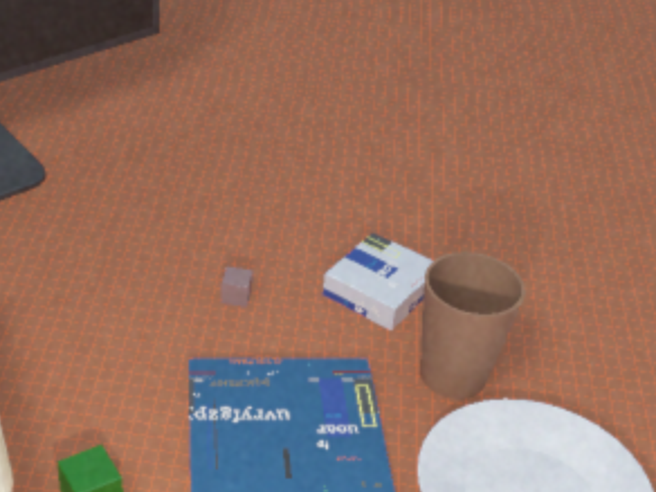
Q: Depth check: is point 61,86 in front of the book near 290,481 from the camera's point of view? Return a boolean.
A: false
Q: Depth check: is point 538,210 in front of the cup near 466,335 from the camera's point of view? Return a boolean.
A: false
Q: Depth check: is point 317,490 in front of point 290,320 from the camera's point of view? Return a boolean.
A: true
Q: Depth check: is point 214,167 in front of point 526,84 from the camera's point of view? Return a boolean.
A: true
